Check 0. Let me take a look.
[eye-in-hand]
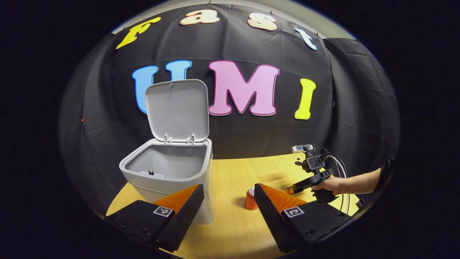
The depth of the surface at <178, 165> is 0.377 m.
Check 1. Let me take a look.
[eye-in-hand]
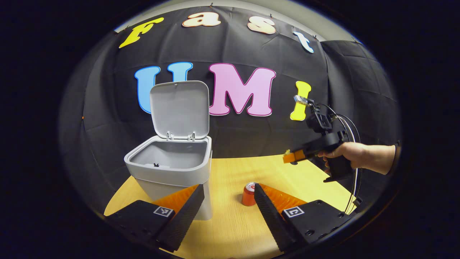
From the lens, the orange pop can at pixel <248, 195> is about 0.336 m away.
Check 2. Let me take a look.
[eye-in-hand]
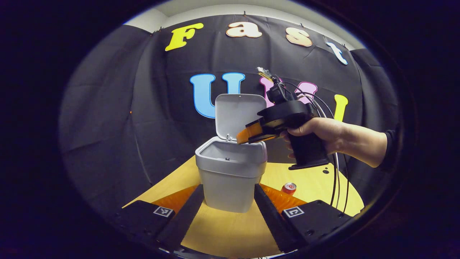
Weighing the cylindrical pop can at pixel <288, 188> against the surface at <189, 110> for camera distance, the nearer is the cylindrical pop can at pixel <288, 188>.
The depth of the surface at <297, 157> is 0.169 m.
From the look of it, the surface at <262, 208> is 0.091 m from the camera.
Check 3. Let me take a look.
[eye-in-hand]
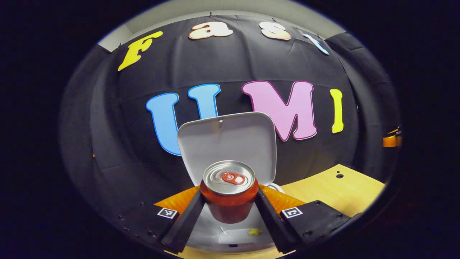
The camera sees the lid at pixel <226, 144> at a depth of 0.218 m.
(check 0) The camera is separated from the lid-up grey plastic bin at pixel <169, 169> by 0.369 m.
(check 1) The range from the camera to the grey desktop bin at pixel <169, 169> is 0.172 m.
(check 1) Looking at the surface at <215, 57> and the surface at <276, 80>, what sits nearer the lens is the surface at <215, 57>.
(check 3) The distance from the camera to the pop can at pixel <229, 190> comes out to 0.093 m.
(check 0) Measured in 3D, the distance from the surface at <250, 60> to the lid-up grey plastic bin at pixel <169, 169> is 0.657 m.
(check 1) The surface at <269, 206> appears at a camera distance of 0.079 m.
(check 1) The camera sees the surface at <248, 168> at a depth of 0.635 m.
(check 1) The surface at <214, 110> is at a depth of 0.569 m.
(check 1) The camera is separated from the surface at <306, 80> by 0.559 m.
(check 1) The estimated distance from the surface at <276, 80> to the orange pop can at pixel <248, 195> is 0.644 m.
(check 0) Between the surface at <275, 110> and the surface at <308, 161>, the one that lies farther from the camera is the surface at <275, 110>.
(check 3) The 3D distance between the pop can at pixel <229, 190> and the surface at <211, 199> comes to 0.025 m.
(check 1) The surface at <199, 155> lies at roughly 0.395 m from the camera.
